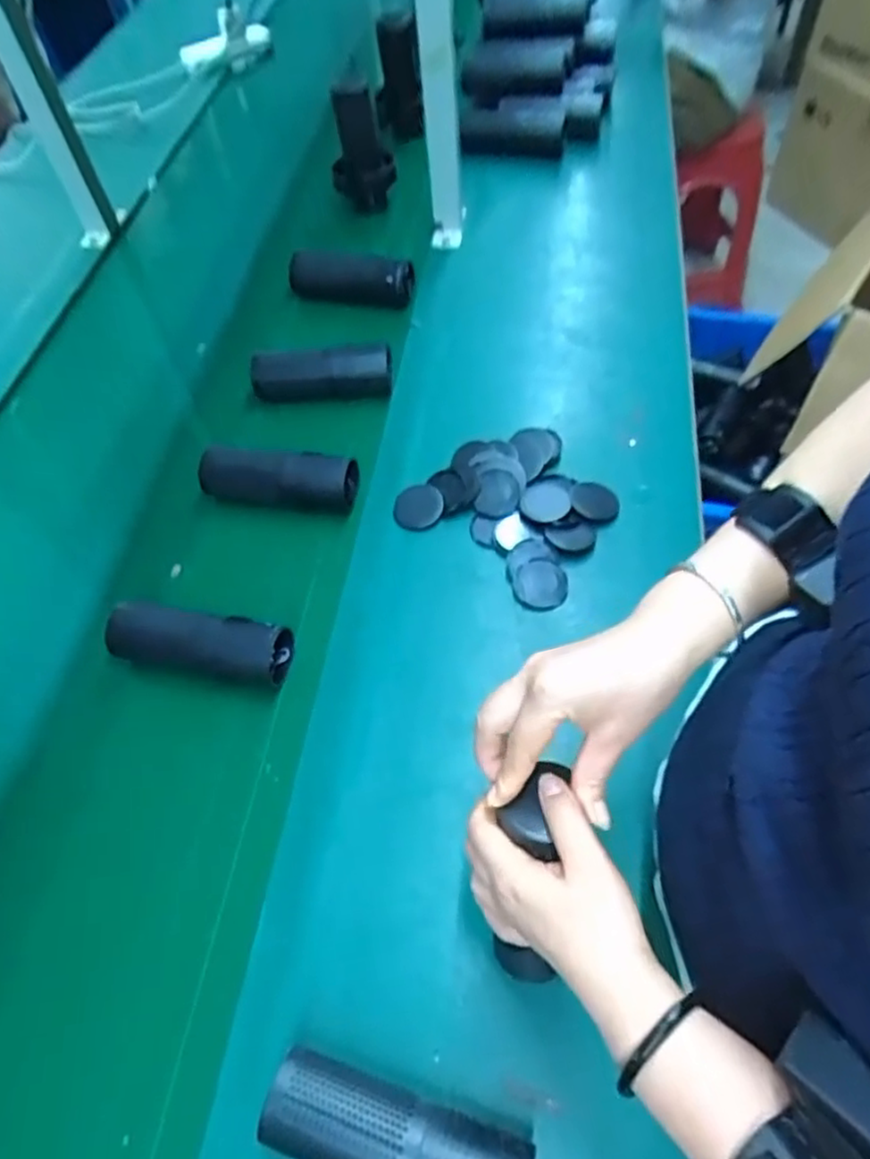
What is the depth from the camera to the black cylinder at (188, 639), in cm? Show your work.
Opposite edges: (105, 630), (292, 658)
Physical size across the view ≈ 17.0 cm
Size in pixels = √((292 − 105)² + (658 − 630)²) = 189 px
Focal length ≈ 700 px
Distance = focal length × physical size / size in pixels = 700 × 17.0 / 189 = 63.0 cm
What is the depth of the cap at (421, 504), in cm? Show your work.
Opposite edges: (393, 506), (444, 506)
Physical size across the view ≈ 5.2 cm
Size in pixels = 444 − 393 = 51 px
Distance = focal length × physical size / size in pixels = 700 × 5.2 / 51 = 71.4 cm
